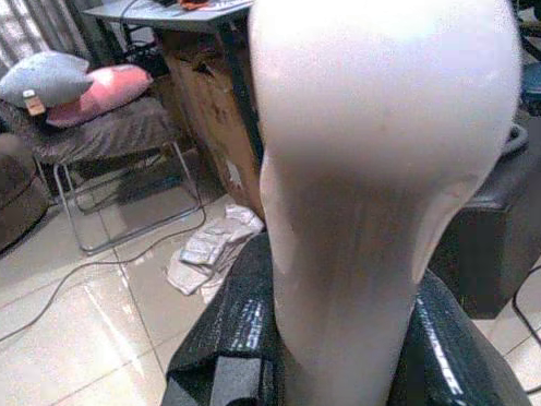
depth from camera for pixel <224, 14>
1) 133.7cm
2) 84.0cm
2)
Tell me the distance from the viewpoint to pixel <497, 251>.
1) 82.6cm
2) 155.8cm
1)
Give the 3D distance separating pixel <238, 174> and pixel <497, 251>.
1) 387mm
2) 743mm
2)
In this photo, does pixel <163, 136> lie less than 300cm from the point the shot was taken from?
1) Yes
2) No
1)
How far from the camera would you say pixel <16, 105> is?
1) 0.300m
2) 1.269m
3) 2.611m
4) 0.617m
2)
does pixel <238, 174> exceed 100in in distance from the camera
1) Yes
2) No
2)
